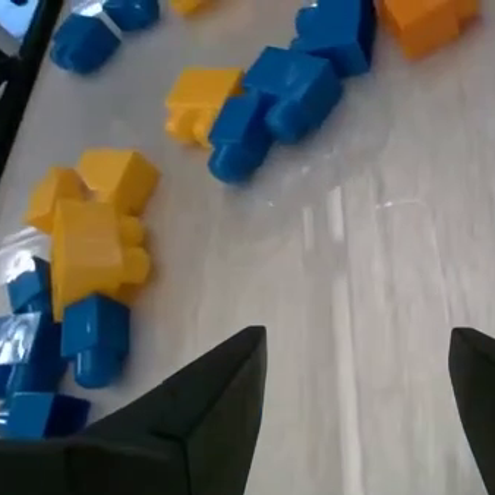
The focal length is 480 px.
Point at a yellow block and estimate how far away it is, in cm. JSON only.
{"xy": [207, 85], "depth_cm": 36.3}
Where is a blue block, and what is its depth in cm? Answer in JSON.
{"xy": [321, 43], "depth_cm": 33.1}
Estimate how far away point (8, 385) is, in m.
0.335
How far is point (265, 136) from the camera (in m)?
0.345
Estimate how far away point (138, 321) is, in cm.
33.9
